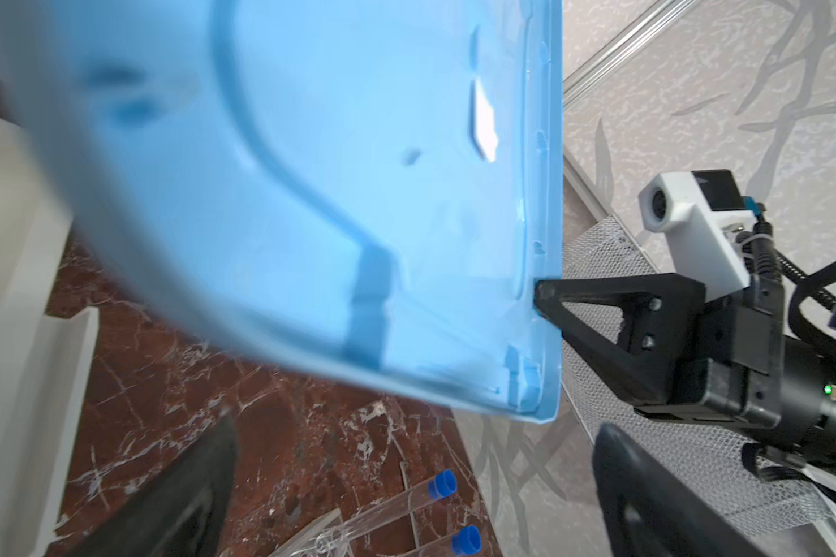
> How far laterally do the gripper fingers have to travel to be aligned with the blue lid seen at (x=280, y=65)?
Left 18 mm.
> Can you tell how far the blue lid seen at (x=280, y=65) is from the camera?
55 mm.
